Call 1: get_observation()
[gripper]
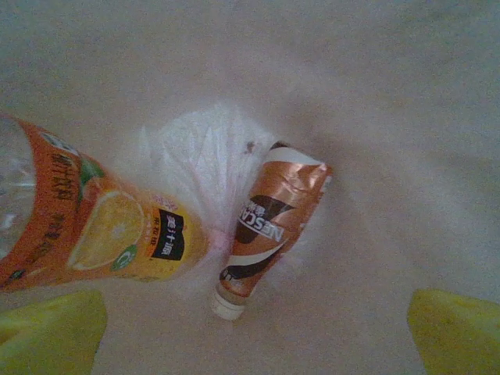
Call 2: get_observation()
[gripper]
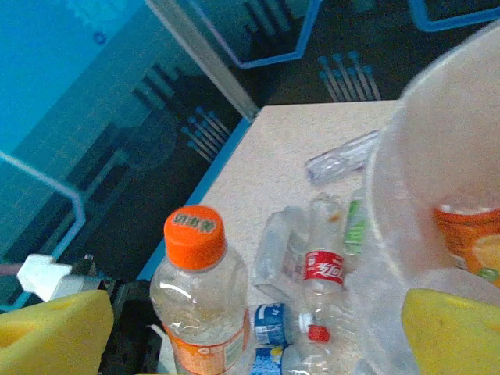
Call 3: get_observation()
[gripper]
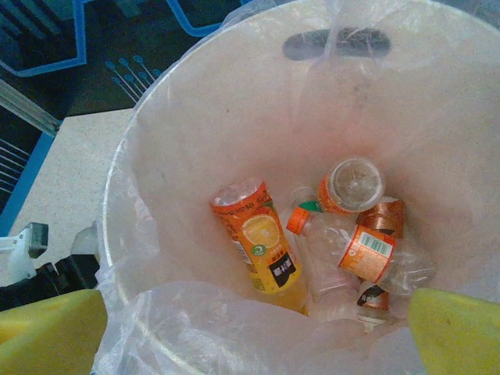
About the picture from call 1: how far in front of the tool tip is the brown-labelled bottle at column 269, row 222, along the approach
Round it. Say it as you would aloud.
Five inches.
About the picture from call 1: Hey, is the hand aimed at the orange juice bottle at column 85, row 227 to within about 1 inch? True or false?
False.
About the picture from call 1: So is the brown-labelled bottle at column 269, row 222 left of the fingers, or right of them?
Right.
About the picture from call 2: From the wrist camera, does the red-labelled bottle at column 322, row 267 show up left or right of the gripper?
Right.
